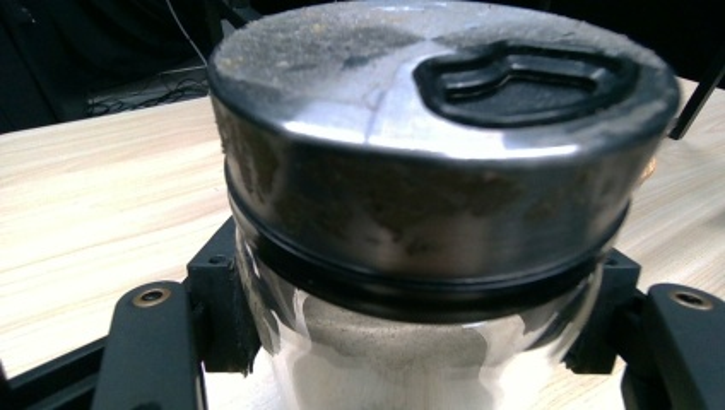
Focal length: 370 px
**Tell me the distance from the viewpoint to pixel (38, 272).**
I'd say 0.234 meters.

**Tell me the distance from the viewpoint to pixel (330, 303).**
I'd say 0.053 meters.

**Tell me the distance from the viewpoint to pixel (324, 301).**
I'd say 0.053 meters.

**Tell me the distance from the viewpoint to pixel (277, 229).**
I'd say 0.051 meters.

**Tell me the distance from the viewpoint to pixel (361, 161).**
I'd say 0.040 meters.

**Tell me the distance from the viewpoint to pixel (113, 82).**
I'd say 1.887 meters.

